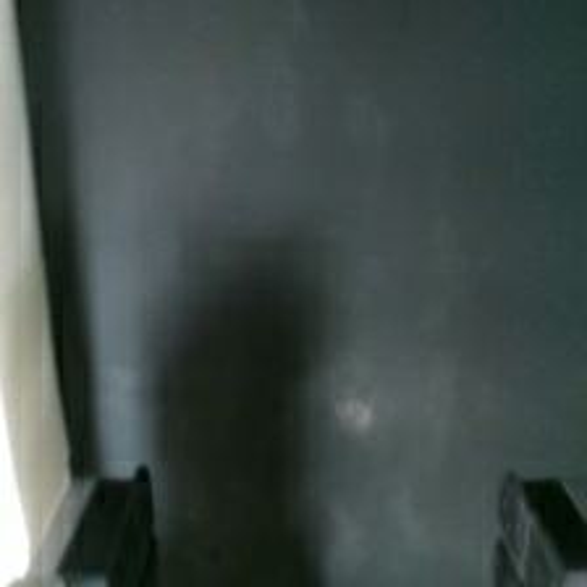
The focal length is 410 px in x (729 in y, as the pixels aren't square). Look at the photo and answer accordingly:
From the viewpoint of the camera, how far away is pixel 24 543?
157mm

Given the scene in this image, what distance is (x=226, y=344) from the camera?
6.38 inches

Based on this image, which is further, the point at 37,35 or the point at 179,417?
the point at 179,417

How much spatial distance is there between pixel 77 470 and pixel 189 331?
65 mm

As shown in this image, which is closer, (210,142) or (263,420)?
(210,142)

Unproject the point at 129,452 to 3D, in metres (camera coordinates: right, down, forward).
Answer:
(-0.071, 0.039, 0.175)

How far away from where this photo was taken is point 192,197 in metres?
0.147

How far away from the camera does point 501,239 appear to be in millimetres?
151

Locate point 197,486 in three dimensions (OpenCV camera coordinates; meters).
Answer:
(-0.043, 0.048, 0.180)

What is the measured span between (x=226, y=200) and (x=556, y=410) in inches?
5.52

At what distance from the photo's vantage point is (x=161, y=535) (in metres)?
0.187

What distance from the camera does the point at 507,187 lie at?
0.479ft

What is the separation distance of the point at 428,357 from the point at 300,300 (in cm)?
5.3

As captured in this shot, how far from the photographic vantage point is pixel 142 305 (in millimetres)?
158

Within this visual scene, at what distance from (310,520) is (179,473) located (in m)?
0.058

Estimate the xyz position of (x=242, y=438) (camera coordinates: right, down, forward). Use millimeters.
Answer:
(-23, 35, 173)

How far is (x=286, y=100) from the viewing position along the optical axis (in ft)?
0.455

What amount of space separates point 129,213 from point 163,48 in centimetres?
3.6

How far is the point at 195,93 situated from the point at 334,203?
2.04 inches

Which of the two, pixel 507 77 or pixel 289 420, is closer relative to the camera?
pixel 507 77

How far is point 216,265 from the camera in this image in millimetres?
154
